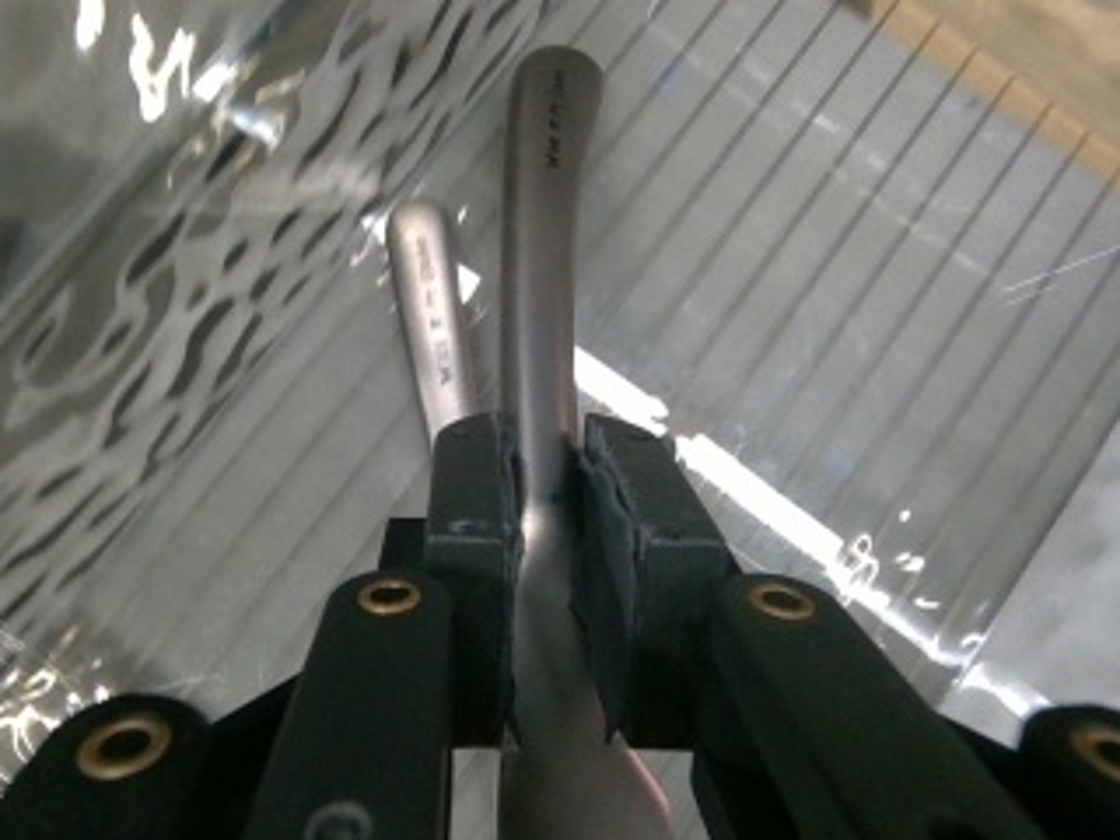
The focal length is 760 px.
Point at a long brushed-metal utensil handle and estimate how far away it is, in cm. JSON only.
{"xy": [421, 243], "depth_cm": 15.3}
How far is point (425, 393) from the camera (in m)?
0.150
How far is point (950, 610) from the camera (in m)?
0.153
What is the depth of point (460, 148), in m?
0.158
